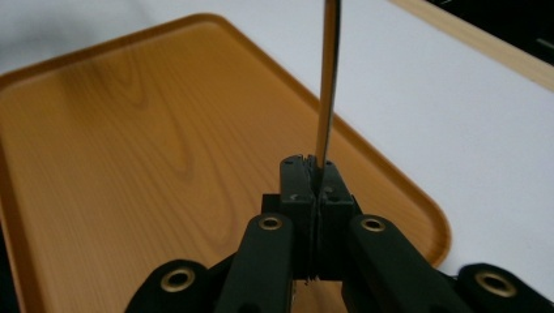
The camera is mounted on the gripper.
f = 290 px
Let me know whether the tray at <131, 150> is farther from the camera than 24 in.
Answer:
No
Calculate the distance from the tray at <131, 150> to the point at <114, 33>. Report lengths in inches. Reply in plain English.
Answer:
Around 8 in.
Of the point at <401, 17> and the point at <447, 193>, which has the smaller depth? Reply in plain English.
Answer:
The point at <447, 193> is closer.
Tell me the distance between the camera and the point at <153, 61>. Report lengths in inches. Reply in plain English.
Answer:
13 in or so.
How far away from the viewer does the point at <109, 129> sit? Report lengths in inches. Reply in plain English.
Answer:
About 10 in from the camera.
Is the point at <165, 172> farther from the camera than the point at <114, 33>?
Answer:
No
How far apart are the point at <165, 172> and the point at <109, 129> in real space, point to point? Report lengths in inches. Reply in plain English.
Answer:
Close to 3 in.
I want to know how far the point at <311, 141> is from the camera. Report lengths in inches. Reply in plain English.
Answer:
I'd say 10 in.
